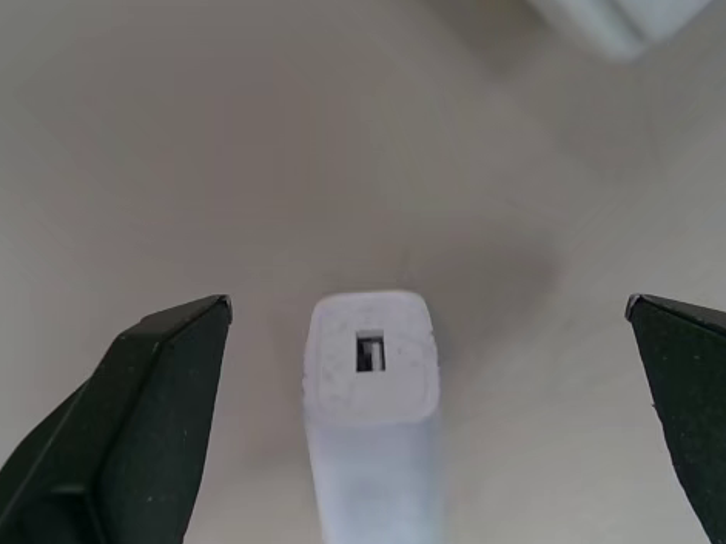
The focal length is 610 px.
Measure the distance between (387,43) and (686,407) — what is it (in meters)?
0.069

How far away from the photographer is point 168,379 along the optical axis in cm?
7.5

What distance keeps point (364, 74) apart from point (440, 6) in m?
0.015

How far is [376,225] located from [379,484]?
0.045 metres

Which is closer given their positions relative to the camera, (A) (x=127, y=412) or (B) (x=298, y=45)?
(A) (x=127, y=412)

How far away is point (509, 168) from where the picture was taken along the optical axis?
4.09 inches

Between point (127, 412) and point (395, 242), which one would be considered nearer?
point (127, 412)

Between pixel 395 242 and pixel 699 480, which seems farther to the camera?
pixel 395 242

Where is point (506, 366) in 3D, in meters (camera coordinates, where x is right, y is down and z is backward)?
(0.029, 0.019, -0.122)

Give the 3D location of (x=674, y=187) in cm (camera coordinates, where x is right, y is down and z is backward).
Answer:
(5.5, -1.5, -10.5)

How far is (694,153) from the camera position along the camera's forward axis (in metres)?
0.102

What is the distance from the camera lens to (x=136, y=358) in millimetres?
72

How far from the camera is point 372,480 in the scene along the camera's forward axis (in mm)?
98

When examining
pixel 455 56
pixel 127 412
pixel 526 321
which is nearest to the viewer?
pixel 127 412

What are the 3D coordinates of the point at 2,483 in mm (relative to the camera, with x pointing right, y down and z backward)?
(-36, 21, -60)

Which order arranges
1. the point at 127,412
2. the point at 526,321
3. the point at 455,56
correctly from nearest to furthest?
the point at 127,412 < the point at 455,56 < the point at 526,321

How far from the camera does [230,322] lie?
115 mm

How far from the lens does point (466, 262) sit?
114 millimetres

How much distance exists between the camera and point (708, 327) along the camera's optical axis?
7.9cm

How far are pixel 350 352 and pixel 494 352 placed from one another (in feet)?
0.110

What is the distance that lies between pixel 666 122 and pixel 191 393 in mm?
86

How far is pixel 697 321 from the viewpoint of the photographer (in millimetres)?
82

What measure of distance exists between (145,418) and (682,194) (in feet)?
0.309
